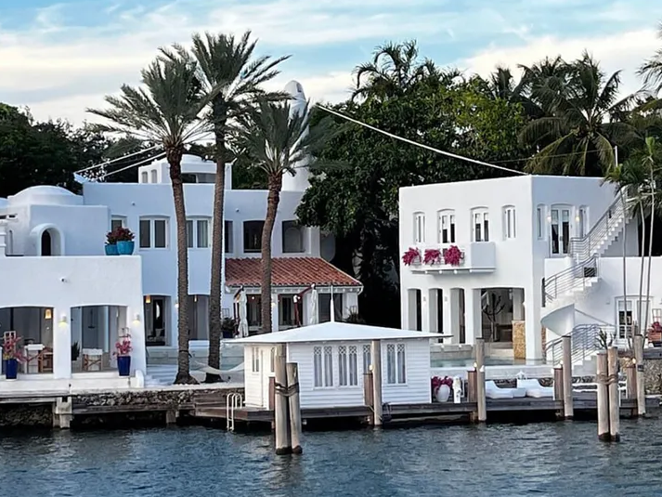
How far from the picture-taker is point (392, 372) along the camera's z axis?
4066 centimetres

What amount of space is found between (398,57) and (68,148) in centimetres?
1515

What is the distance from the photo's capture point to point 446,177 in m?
60.6

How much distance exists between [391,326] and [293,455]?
26232 mm

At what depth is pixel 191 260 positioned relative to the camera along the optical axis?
58592mm

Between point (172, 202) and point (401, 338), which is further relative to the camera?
point (172, 202)

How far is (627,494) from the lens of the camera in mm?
30977

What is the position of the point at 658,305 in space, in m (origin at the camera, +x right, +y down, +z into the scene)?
(10.99, 1.90, 51.53)

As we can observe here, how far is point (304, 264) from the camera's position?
61.5 m

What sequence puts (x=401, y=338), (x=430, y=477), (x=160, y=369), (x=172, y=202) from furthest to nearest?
(x=172, y=202) → (x=160, y=369) → (x=401, y=338) → (x=430, y=477)

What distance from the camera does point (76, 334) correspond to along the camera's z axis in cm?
5159

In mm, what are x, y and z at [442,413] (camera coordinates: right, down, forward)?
(2933, 4350, 40514)

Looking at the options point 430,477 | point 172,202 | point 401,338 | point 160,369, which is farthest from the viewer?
point 172,202

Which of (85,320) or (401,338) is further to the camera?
(85,320)

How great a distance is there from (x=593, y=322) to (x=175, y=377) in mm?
14699

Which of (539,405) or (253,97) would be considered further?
(253,97)

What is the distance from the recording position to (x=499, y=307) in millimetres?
61294

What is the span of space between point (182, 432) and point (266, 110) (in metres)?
12.2

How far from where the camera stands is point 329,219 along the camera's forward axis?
6067cm

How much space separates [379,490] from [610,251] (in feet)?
83.6

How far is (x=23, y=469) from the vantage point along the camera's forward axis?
34.9 metres

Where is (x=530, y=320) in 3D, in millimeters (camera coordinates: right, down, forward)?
(6854, 2486, 52823)

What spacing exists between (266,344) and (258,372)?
3.65 feet
